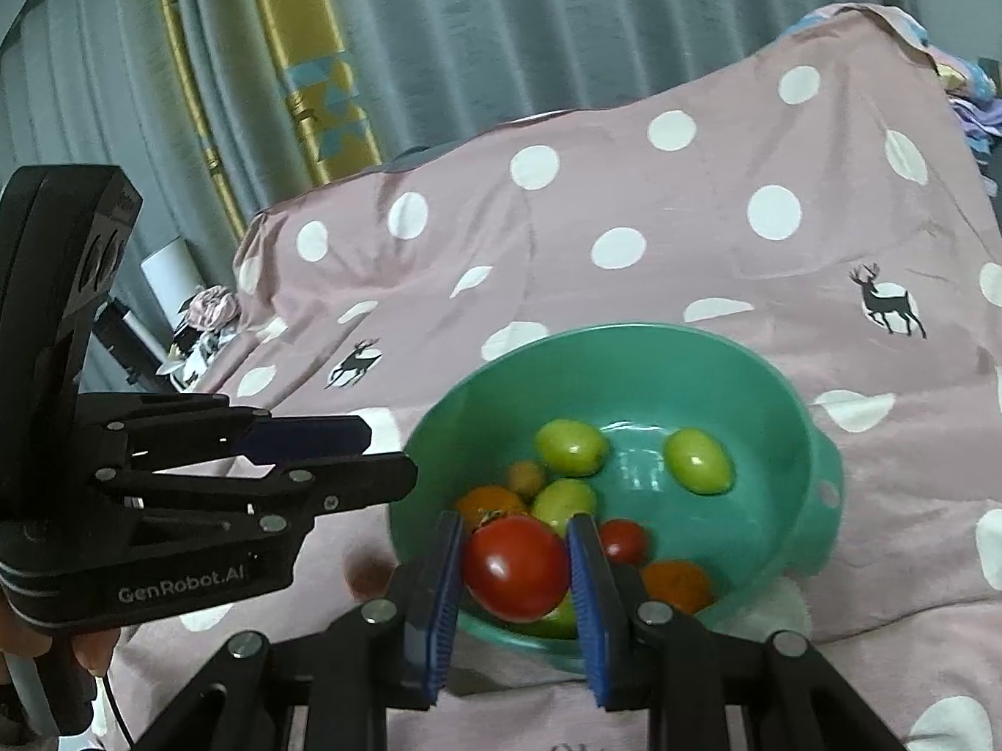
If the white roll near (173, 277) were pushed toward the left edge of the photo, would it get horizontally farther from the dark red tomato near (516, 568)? yes
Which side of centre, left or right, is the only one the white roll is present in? left
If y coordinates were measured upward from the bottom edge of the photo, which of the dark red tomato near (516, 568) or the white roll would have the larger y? the white roll
